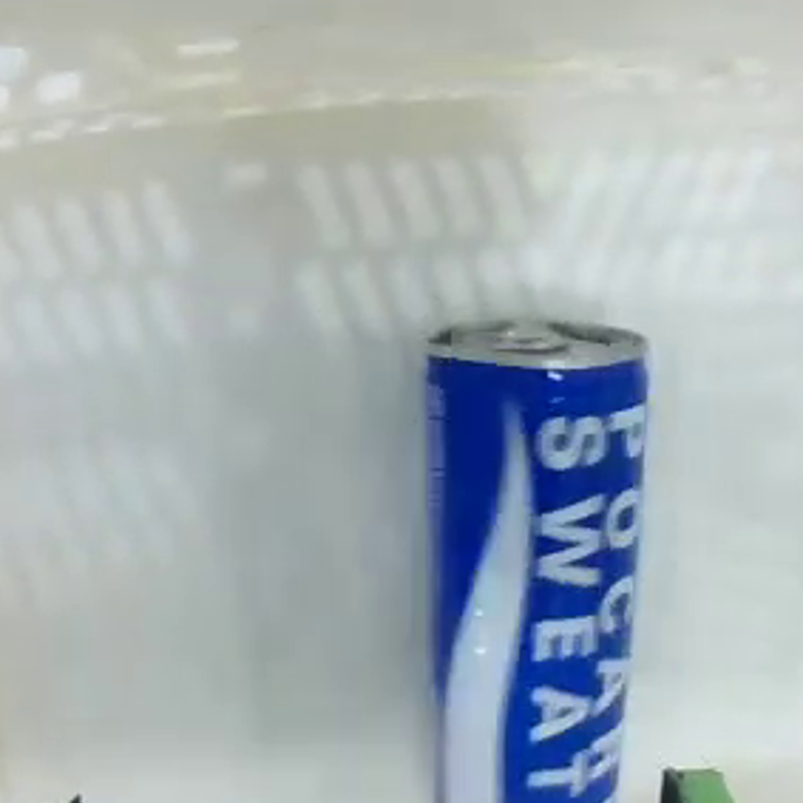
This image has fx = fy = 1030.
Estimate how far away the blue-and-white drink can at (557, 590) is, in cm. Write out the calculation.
Physical size ≈ 5.1 cm
Opposite edges: (432, 590), (637, 590)
Apparent size = 637 − 432 = 205 px
Depth = focal length × physical size / apparent size = 1030 × 5.1 / 205 = 25.6 cm
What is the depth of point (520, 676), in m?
0.248
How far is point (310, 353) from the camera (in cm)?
26.1
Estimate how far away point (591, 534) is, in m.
0.233
